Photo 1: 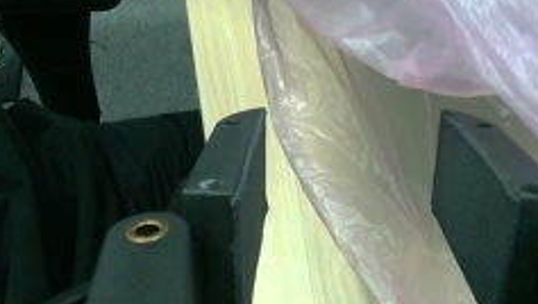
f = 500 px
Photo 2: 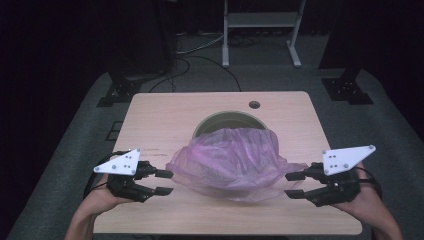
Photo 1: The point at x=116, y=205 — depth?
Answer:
The depth is 16.8 inches.
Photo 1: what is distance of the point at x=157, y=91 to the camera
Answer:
Around 52.0 inches.
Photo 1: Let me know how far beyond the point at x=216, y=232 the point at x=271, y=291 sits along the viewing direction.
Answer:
8.7 inches behind.
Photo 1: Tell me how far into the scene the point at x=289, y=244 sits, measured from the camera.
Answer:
12.2 inches.
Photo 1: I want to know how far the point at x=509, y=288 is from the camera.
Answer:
Roughly 3.0 inches.
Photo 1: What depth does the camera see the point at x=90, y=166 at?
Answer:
It's 16.5 inches away.
